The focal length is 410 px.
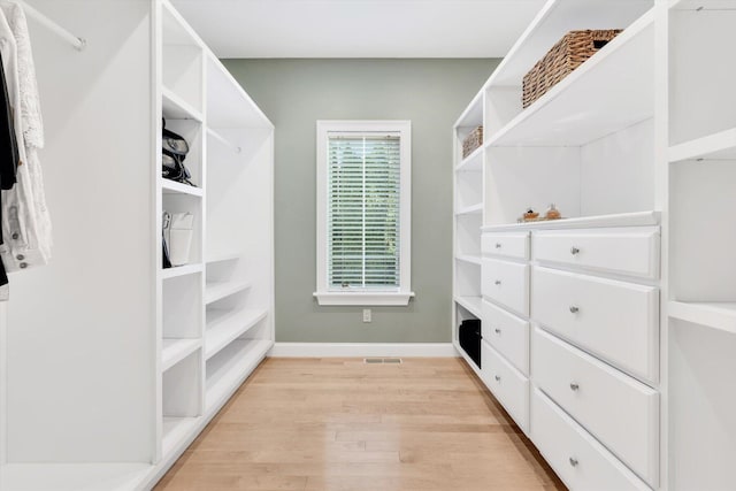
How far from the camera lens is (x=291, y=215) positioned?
3.59 metres

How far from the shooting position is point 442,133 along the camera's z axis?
358 centimetres

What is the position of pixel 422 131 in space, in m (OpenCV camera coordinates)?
(0.48, -1.00, 3.58)

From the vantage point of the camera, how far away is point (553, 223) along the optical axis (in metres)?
1.65

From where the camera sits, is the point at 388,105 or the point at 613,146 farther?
the point at 388,105

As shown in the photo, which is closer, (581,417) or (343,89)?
(581,417)

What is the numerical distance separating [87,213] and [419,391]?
216cm

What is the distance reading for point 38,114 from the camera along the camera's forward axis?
1.29 meters

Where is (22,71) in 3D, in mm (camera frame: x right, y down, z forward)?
(-1066, -536, 1262)

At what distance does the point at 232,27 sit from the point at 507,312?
110 inches

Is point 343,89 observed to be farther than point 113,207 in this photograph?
Yes

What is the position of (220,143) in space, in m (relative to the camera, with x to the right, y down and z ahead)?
(-1.27, -0.88, 3.52)

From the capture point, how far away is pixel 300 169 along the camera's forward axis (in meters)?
3.59

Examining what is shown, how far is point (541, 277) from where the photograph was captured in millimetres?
1758

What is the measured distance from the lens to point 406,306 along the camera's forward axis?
3576 millimetres

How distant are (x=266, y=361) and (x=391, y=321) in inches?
43.9

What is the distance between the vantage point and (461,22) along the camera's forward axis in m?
2.97

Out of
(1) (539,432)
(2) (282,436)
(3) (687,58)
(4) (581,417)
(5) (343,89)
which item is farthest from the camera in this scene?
(5) (343,89)

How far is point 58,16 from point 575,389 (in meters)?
2.43

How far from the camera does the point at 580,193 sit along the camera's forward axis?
2467mm

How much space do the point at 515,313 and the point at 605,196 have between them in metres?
0.82

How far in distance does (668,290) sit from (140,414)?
1.86 m

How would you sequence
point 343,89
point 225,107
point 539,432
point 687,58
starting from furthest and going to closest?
point 343,89
point 225,107
point 539,432
point 687,58
